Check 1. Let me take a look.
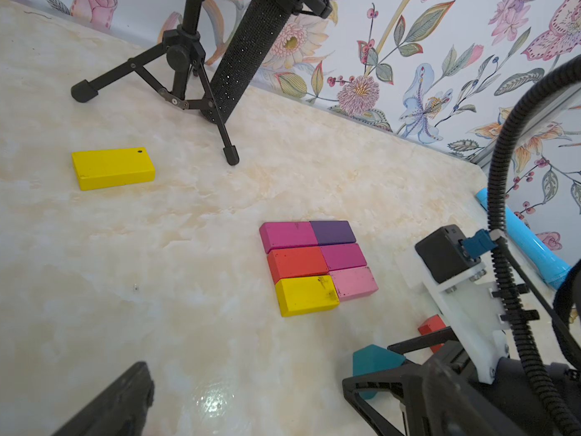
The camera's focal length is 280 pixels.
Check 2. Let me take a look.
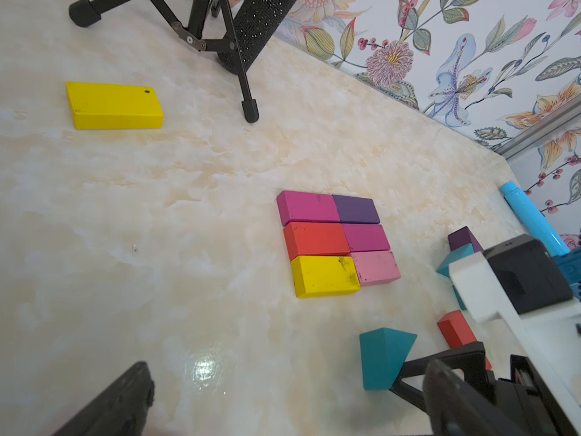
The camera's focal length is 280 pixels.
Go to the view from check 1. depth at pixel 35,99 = 268 millimetres
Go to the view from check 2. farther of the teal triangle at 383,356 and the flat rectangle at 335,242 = the flat rectangle
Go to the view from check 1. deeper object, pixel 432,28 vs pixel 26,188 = pixel 432,28
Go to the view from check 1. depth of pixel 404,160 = 569 millimetres
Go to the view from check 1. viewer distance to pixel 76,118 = 277 millimetres
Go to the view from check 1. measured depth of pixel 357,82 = 548 millimetres
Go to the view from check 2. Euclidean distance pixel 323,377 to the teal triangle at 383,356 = 48 millimetres
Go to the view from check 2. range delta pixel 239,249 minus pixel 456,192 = -256 millimetres
